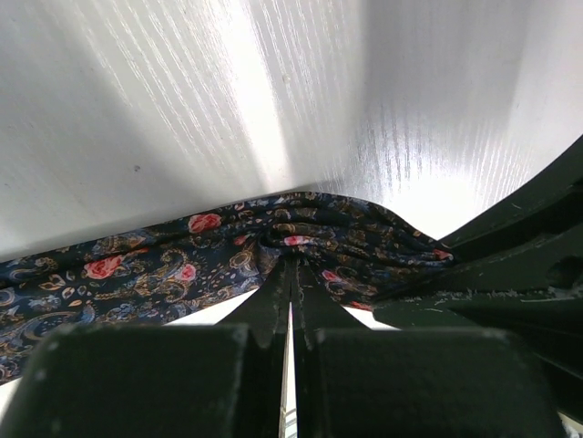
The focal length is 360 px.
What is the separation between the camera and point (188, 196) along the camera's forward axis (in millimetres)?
126

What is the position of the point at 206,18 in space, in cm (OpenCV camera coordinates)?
(-2.4, -5.4, 9.5)

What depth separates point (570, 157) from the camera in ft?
0.34

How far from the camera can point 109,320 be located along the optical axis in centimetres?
13.5

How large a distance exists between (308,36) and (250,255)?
0.272ft

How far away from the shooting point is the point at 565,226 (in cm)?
9.9

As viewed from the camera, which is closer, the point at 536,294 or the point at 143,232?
the point at 536,294

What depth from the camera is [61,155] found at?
0.10 metres

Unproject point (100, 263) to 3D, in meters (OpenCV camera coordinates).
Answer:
(-0.067, 0.014, 0.123)

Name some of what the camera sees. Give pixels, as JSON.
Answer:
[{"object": "tie", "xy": [138, 275]}]

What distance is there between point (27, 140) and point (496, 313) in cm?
14.5

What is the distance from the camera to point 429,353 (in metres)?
0.03

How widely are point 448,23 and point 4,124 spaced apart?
0.14m

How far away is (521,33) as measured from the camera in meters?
0.14

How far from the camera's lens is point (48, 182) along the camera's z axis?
10.3 cm

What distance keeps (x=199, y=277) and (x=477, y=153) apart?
14.9cm

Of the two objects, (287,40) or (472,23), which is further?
(472,23)

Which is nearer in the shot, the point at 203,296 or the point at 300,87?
the point at 300,87
